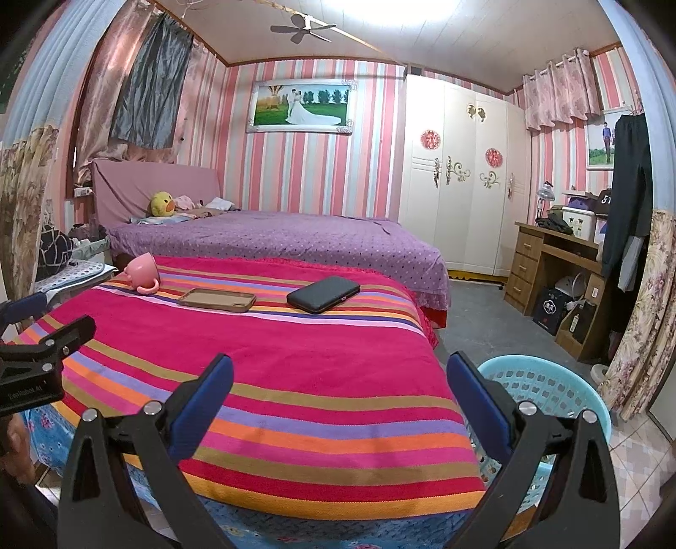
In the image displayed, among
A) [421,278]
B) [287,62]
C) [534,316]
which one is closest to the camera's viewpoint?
[421,278]

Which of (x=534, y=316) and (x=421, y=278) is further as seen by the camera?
(x=534, y=316)

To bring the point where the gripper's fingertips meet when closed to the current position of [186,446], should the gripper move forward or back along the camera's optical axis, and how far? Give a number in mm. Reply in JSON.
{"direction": "back", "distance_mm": 68}

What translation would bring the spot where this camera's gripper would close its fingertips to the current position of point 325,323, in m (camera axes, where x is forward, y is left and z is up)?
(0.289, 0.023, -0.038)

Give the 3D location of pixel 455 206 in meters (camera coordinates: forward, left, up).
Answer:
(2.397, -1.180, 0.725)

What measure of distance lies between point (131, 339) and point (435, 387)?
0.429 m

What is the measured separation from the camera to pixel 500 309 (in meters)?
1.863

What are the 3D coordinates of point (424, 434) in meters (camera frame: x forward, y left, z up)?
(0.211, -0.083, -0.153)

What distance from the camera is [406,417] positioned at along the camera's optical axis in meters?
0.234

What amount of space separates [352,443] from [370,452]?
0.019 metres

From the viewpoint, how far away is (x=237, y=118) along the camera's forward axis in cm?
273.0

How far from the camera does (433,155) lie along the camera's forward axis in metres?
2.271

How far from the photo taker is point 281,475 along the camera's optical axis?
0.165 meters

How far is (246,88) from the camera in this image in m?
2.596

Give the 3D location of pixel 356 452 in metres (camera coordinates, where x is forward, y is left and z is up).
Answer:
(0.194, -0.016, -0.156)

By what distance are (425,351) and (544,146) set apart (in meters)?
3.082

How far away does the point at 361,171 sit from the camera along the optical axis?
115.36 inches

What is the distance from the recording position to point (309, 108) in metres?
2.691

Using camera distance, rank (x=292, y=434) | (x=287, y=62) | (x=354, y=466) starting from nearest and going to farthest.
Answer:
(x=354, y=466) < (x=292, y=434) < (x=287, y=62)

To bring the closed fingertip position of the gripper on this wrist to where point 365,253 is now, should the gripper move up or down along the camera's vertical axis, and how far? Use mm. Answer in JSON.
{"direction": "up", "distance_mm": 146}

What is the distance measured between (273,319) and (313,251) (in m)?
0.802

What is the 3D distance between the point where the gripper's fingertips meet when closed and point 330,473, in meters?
0.133

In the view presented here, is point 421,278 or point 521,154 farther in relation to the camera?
point 521,154

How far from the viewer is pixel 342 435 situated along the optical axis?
21.2 cm

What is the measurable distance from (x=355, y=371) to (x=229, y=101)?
370.1 centimetres

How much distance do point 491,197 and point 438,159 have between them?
0.704 meters

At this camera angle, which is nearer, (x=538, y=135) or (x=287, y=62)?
(x=538, y=135)
